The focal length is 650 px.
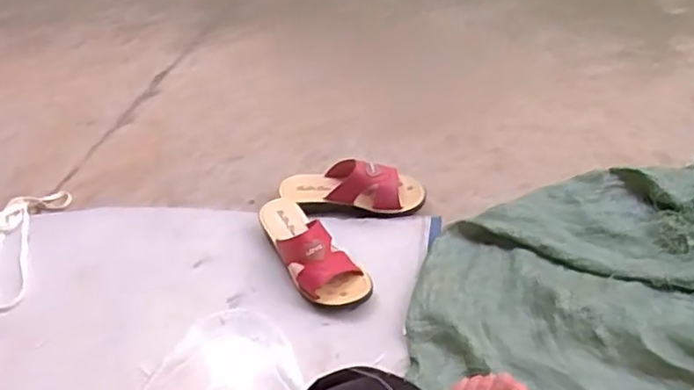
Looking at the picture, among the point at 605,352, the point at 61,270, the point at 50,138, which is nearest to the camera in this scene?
the point at 605,352

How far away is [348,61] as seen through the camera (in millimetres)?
1376

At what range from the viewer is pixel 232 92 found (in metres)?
1.334

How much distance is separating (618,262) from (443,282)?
249 mm

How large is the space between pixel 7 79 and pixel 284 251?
0.836 meters

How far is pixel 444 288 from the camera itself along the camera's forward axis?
902 mm

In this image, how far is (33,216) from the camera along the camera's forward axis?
1111 millimetres

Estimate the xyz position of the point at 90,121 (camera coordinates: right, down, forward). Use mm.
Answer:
(-505, -144, 1290)

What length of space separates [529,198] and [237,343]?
22.60 inches

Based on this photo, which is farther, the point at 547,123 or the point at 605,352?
the point at 547,123

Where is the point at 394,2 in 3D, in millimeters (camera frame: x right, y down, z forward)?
(110, -449, 1516)

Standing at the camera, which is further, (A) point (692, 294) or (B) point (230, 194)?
(B) point (230, 194)

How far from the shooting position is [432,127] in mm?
1161

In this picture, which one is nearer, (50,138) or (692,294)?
(692,294)

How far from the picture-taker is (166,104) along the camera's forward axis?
132.3 cm

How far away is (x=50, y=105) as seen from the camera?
1.322 m

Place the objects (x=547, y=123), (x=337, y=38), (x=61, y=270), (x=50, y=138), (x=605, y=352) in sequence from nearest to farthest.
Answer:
(x=605, y=352)
(x=61, y=270)
(x=547, y=123)
(x=50, y=138)
(x=337, y=38)

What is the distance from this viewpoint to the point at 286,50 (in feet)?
4.727

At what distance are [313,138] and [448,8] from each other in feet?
1.669

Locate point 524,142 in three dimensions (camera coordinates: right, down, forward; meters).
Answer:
(0.300, -0.088, 1.101)

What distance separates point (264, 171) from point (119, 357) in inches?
15.46

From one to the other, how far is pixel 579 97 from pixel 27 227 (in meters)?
0.979

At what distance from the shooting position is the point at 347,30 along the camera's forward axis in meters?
1.472
